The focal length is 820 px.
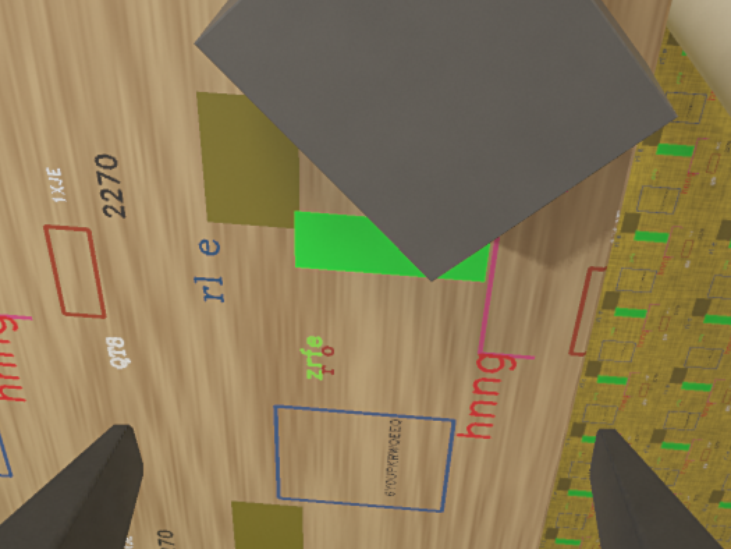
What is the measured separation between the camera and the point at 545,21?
0.933 feet

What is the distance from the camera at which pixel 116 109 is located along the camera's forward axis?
0.381m

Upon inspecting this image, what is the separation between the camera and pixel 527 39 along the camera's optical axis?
28.8 centimetres

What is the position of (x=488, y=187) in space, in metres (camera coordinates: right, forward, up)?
(0.049, 0.323, 0.035)

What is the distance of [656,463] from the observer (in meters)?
1.741

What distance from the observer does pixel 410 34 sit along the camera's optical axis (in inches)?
11.46

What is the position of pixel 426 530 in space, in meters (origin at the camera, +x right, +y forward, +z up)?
(0.040, 0.531, -0.167)

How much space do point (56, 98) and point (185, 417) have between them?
20.2cm

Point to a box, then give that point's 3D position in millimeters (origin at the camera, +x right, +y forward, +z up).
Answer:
(439,80), at (27, 300, 72)

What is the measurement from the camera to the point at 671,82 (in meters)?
1.272

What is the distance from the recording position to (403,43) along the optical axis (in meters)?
0.293

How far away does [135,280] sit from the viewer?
1.431ft
